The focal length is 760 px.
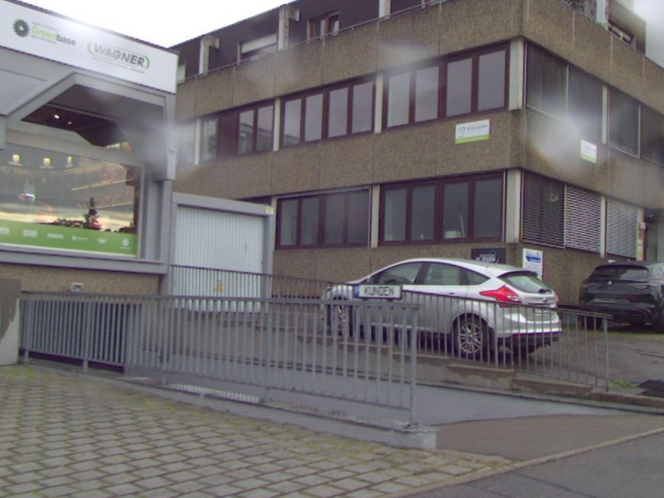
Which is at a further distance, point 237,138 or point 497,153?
point 237,138

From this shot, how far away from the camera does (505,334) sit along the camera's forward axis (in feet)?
37.7

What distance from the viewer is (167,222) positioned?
50.8ft

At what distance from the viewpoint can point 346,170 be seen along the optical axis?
23.1 metres

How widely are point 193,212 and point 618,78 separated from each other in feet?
46.3

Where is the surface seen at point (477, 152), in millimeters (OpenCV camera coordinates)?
(3697, -2410, 20164)

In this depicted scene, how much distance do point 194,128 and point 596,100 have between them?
14.1m

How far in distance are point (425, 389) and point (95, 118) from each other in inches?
434

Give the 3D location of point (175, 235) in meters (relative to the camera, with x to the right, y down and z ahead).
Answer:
(-3.27, -0.27, 15.70)

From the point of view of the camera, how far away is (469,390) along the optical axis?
1010cm

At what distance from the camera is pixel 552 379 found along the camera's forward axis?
9.70 meters

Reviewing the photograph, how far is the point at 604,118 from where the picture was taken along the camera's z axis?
908 inches

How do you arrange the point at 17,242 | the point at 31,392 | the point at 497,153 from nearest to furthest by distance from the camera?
the point at 31,392, the point at 17,242, the point at 497,153

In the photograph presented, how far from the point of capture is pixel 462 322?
10.8 meters

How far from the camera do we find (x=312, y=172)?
24.1m

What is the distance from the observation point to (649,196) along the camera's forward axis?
82.8 ft

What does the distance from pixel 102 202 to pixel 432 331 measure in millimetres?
7972

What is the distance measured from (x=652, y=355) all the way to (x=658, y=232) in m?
15.3

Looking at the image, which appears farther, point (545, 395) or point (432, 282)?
point (432, 282)

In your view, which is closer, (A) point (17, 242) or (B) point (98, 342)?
(B) point (98, 342)

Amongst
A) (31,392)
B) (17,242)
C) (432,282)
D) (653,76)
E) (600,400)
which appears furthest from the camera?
(653,76)

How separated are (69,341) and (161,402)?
5.36m

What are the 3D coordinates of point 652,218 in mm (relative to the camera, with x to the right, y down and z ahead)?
(10923, -972, 27333)
